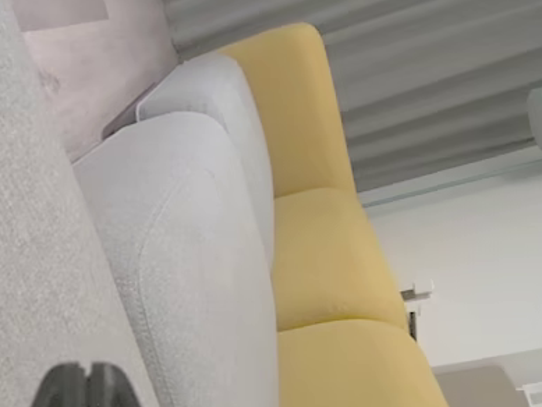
Measure how far the spot at pixel (230, 344) and the spot at pixel (415, 211) are from each other.
Options: 164 cm | 412 cm | 260 cm
260 cm
Measure how far the spot at pixel (188, 179) and the spot at pixel (124, 16) are from each other.
Options: 300 cm | 174 cm | 100 cm | 518 cm
174 cm
Measure how far the spot at pixel (138, 73) and the spot at pixel (509, 29) are from each other.
Options: 134 cm | 191 cm
191 cm
